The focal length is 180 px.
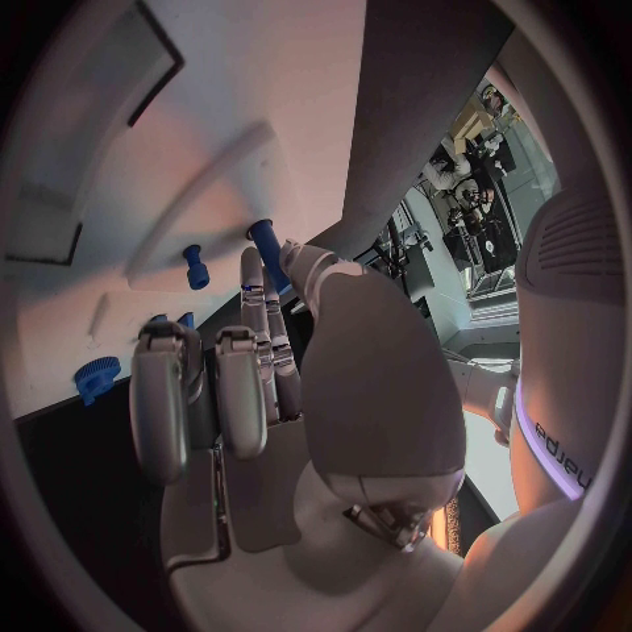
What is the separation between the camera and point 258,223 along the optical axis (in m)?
0.123

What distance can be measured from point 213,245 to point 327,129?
0.322ft

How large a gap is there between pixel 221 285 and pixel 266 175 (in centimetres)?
11.8

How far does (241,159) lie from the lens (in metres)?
0.073

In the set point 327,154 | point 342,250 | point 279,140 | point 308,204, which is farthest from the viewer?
point 342,250

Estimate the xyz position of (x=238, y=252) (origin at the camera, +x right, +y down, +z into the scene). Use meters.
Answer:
(-0.063, -0.045, 0.146)

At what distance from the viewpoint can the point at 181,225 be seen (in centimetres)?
7.9

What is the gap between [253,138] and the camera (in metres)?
0.067

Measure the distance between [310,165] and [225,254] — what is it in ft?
0.284

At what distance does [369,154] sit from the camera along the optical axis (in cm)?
13.4

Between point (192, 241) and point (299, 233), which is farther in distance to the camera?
point (299, 233)

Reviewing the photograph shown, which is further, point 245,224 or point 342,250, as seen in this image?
point 342,250

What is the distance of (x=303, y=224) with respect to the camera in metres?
0.182

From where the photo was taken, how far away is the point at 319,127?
3.19 inches

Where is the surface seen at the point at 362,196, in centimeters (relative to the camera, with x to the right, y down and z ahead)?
(7.0, -12.7, 21.2)

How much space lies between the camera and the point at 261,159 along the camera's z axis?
8.1 cm

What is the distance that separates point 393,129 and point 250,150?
0.412 ft

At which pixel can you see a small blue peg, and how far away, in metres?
(267, 249), 0.130 metres
